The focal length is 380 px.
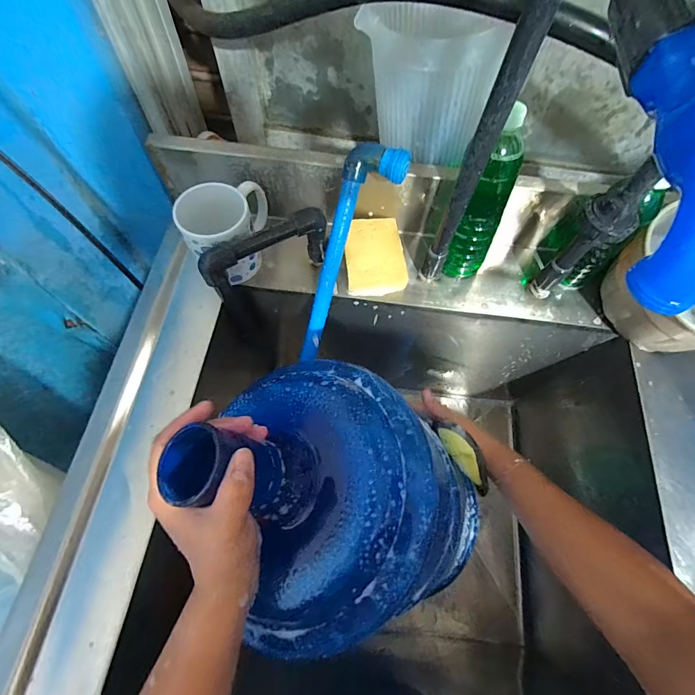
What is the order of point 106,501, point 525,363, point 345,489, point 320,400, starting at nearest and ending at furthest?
point 345,489 < point 320,400 < point 106,501 < point 525,363

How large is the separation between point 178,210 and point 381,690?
655 mm

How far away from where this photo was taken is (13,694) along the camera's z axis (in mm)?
333

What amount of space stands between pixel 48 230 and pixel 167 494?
0.478 m

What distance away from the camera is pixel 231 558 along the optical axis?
25.0 cm

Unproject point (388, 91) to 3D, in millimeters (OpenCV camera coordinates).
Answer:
(43, -265, 381)

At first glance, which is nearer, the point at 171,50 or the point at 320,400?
the point at 320,400

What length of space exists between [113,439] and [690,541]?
24.22 inches

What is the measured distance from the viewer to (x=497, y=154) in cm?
35.6

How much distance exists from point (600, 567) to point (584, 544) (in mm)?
21

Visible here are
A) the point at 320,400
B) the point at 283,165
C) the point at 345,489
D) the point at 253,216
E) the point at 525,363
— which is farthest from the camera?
the point at 525,363

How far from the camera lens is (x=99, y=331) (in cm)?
65.5

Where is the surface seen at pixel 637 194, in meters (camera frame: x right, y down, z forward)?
(0.259, -0.136, 0.325)

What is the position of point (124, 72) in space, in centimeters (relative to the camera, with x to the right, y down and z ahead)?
(-25.5, -31.4, 42.9)

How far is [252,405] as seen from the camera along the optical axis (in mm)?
371

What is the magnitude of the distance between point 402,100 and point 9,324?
0.545 metres

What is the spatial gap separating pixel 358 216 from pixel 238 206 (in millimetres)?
160

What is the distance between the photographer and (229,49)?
465 mm

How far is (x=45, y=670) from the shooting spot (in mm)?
334

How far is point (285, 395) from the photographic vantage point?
0.362m

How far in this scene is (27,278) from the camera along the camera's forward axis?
50.6cm

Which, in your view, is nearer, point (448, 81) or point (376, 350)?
point (448, 81)
